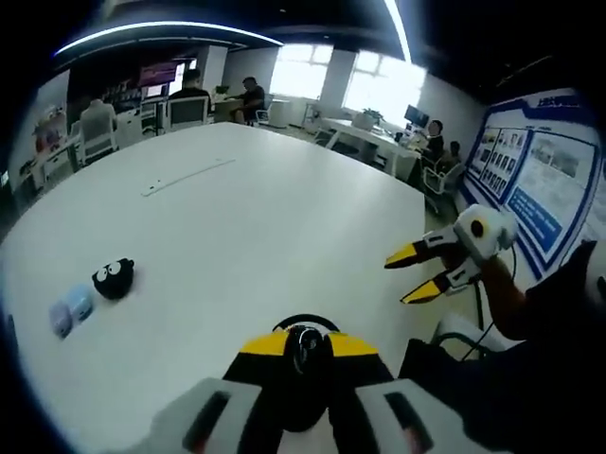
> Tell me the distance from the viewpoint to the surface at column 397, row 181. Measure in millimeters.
The depth is 717mm.
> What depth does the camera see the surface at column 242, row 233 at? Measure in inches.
Estimated at 12.6in.
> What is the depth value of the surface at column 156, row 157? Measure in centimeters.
Roughly 49.6cm.
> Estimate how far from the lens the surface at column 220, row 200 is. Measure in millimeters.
About 377mm.
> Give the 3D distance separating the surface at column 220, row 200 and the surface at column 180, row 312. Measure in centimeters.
About 25.0cm.
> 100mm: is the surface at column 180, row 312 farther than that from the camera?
Yep
